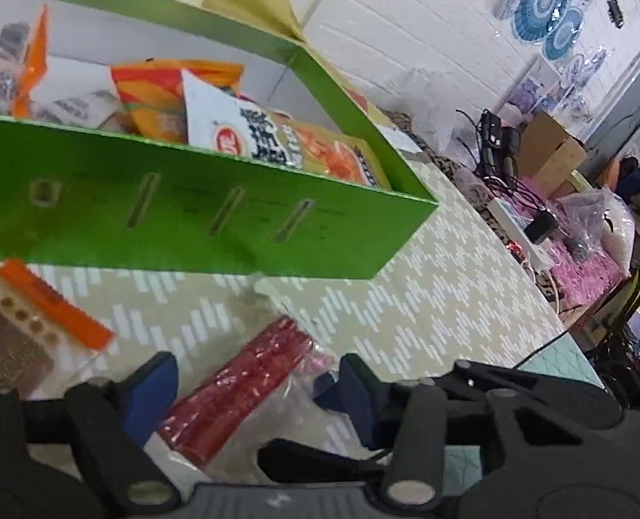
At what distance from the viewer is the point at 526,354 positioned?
0.349 m

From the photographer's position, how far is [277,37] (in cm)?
34.1

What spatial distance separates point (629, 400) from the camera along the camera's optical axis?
4.135 feet

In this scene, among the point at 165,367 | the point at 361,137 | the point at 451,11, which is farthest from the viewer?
the point at 451,11

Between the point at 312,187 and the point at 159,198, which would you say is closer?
the point at 159,198

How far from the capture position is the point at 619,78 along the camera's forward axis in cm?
167.7

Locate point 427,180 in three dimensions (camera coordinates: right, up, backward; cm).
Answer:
(12.6, 9.1, -50.5)

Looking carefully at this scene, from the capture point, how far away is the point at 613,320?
4.660ft

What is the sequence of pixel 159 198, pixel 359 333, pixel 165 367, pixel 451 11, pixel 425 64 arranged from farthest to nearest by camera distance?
pixel 425 64, pixel 451 11, pixel 359 333, pixel 159 198, pixel 165 367

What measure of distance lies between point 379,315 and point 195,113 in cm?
15.9

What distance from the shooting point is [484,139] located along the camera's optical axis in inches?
42.03

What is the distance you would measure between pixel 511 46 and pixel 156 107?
49.61 inches

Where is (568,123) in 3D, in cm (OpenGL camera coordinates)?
(112.2, 59.8, -171.0)

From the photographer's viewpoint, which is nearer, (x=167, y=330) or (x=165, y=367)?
(x=165, y=367)

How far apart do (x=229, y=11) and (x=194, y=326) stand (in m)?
0.613

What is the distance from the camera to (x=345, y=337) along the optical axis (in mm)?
236

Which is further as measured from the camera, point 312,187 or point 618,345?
point 618,345

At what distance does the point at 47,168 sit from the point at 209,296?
0.098 metres

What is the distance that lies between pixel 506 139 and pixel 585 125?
104.8 cm

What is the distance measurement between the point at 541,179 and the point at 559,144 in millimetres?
149

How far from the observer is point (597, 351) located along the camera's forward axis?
145.4 cm

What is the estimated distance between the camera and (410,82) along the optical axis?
1035mm

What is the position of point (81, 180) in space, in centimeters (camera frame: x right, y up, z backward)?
(-8.2, 2.8, -13.7)
